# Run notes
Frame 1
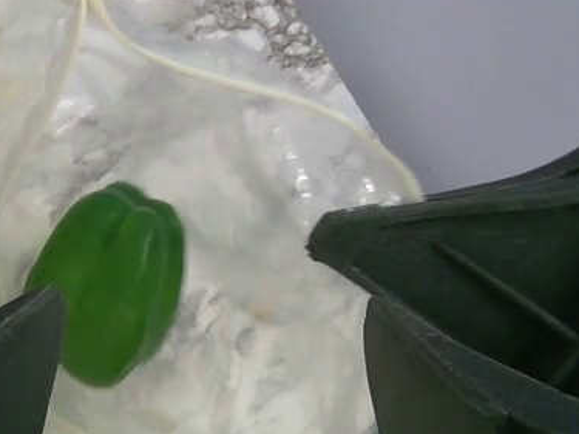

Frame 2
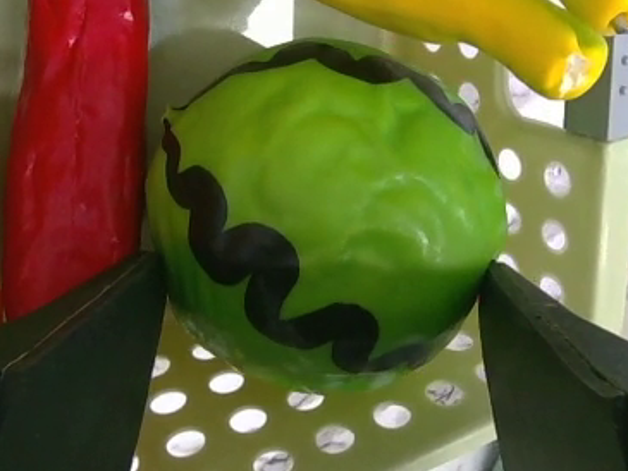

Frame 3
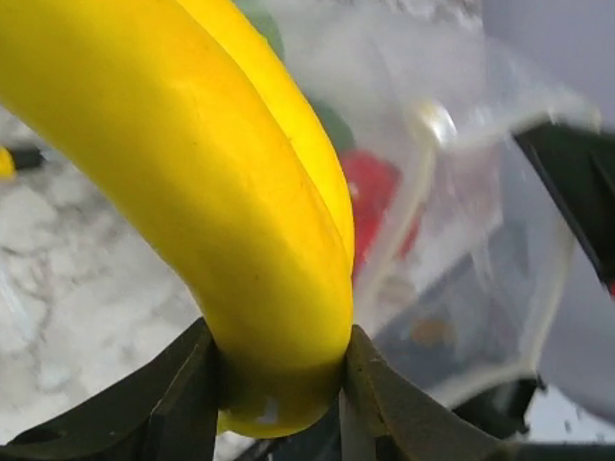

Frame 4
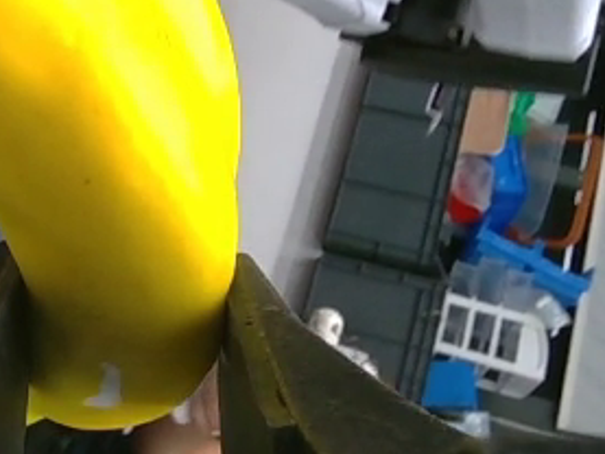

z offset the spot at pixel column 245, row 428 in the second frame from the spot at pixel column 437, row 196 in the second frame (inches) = 1.1
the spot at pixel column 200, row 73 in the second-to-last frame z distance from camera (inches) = 3.4
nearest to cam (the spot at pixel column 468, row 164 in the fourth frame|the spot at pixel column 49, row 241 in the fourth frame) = spot at pixel column 49, row 241 in the fourth frame
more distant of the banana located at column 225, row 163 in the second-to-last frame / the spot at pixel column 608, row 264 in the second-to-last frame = spot at pixel column 608, row 264 in the second-to-last frame
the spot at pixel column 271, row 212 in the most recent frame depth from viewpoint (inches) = 95.7
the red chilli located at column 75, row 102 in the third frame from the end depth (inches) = 5.6
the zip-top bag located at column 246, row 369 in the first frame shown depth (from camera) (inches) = 18.1
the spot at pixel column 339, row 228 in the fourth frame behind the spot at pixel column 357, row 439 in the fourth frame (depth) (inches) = 90.4
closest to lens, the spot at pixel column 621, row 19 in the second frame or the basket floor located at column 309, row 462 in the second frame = spot at pixel column 621, row 19 in the second frame
